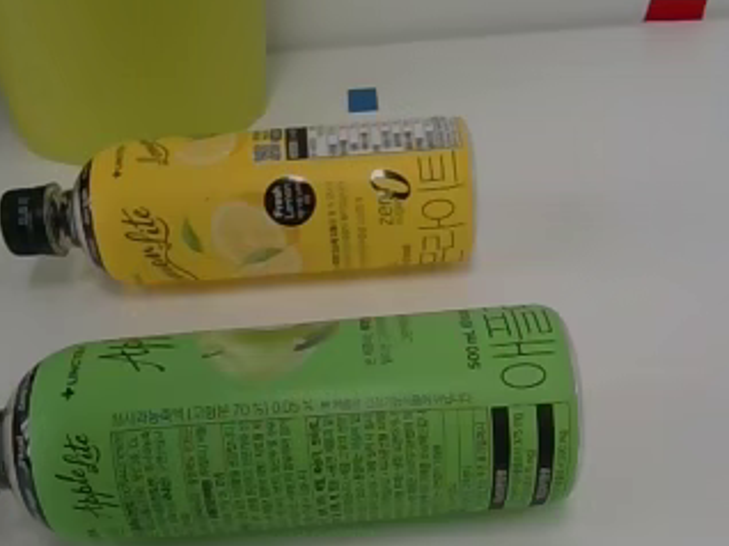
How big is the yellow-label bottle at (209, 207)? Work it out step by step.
Real size ≈ 20.3 cm
Edge pixels: (3, 224), (474, 187)
Size in the image = √((474 − 3)² + (224 − 187)²) = 472 px
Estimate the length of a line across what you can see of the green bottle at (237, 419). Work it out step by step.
Real size ≈ 6.0 cm
Edge pixels: (230, 332), (246, 530)
Size in the image = √((246 − 230)² + (530 − 332)²) = 199 px
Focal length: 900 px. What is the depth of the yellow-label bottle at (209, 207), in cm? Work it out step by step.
Depth = focal length × real size ÷ size in the image = 900 × 20.3 ÷ 472 = 38.7 cm
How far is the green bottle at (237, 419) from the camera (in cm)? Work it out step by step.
Depth = focal length × real size ÷ size in the image = 900 × 6.0 ÷ 199 = 27.1 cm
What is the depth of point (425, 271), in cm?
41.0
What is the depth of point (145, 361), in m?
0.263
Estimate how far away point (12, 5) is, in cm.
45.9
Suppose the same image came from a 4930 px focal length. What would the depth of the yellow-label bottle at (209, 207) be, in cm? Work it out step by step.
Depth = focal length × real size ÷ size in the image = 4930 × 20.3 ÷ 472 = 212.0 cm
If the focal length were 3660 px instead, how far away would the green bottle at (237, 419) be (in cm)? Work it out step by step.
Depth = focal length × real size ÷ size in the image = 3660 × 6.0 ÷ 199 = 110.4 cm
